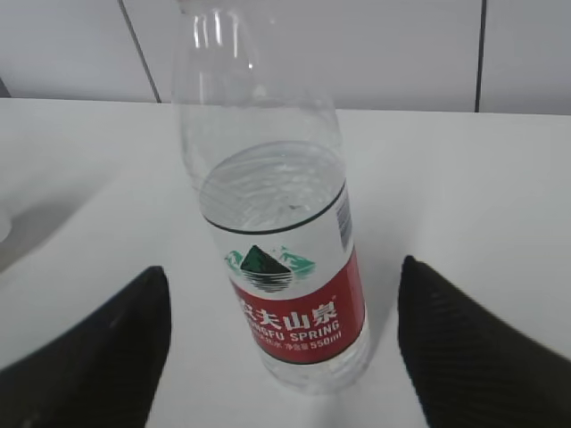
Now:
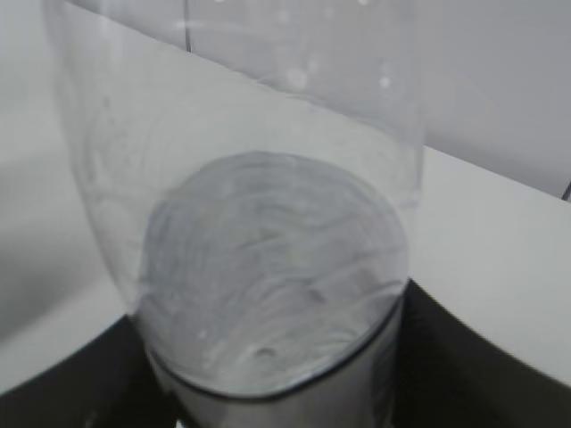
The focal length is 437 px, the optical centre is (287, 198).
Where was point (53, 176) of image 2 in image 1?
[103, 225]
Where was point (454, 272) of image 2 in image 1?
[408, 186]
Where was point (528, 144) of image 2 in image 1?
[438, 79]
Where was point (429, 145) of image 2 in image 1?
[370, 106]
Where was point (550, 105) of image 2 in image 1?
[440, 46]
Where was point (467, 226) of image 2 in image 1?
[410, 153]
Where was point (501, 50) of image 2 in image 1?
[391, 20]
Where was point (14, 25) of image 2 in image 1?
[13, 131]
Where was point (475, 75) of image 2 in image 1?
[380, 43]
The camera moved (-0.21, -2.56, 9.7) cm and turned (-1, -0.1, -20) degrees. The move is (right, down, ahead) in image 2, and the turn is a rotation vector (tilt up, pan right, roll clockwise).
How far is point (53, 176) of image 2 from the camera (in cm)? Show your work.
Same point in image 1: (103, 225)
Lens distortion: small
Without the rotation = (103, 225) rotated by (1, 0.1, 20) degrees = (107, 153)
Shift in x = 107 - 53 = 54 px
Pixels from centre = 107 - 287 = -180 px
Depth = (focal length · move right - pixels from centre · move ahead) / shift = (437 · (-0.21) - (-180) · 9.7) / 54 = (-91.77 - (-1746)) / 54 = 1654.23 / 54 = 30.6 cm
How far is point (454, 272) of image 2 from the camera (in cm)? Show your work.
Same point in image 1: (408, 186)
Lens distortion: small
Without the rotation = (408, 186) rotated by (1, 0.1, 20) degrees = (407, 221)
Shift in y = 221 - 272 = -51 px
Pixels from centre = 221 - 198 = 23 px
Depth = (focal length · move down - pixels from centre · move ahead) / shift = (437 · (-2.56) - 23 · 9.7) / (-51) = (-1118.72 - 223.1) / (-51) = -1341.82 / (-51) = 26.3 cm
